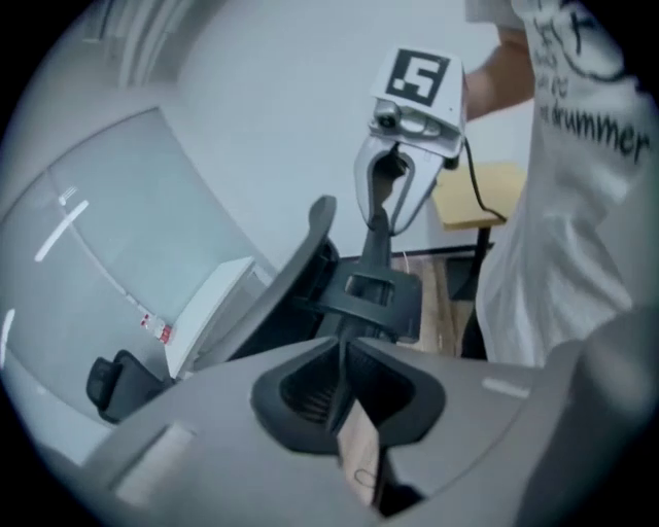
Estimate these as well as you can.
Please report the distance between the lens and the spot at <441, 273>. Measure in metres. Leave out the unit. 1.100
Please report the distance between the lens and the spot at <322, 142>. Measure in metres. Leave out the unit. 0.851
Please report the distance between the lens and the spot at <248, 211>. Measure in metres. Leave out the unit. 1.393
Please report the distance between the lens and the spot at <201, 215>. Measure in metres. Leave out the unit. 1.036
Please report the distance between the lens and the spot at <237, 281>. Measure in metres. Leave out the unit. 0.774
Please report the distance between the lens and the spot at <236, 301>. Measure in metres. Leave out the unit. 1.141
